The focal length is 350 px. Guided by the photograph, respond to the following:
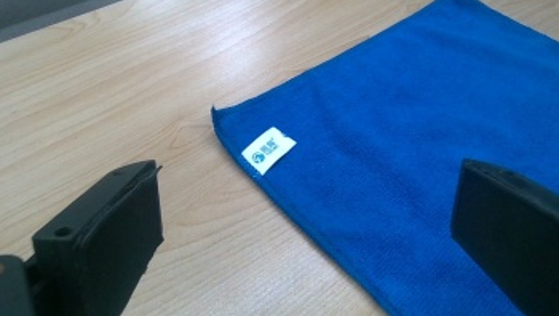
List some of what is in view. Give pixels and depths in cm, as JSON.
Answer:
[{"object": "small white label", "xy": [269, 150], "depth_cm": 22.5}, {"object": "blue cloth", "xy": [425, 125], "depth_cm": 24.7}]

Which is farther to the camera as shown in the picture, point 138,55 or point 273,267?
point 138,55

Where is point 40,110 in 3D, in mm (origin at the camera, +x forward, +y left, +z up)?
(238, 170, 33)

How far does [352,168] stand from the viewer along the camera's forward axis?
222 millimetres

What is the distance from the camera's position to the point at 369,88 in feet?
0.881

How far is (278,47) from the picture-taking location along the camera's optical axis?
296mm

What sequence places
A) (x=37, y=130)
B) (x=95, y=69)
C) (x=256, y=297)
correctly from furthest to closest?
1. (x=95, y=69)
2. (x=37, y=130)
3. (x=256, y=297)

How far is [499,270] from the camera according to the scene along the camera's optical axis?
0.081 meters

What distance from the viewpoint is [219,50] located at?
0.947 ft

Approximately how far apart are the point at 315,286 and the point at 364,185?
6.9 cm

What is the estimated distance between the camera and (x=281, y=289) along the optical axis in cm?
17.7

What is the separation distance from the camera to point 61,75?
260 mm

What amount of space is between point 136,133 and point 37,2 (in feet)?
4.883

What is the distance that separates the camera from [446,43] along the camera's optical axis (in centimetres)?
30.8

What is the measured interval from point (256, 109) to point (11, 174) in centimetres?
16.1

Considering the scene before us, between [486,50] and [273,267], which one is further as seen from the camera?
[486,50]

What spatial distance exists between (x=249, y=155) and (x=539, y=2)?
1.174ft

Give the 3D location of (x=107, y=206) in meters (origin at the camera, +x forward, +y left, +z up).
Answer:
(0.070, 0.036, -0.010)
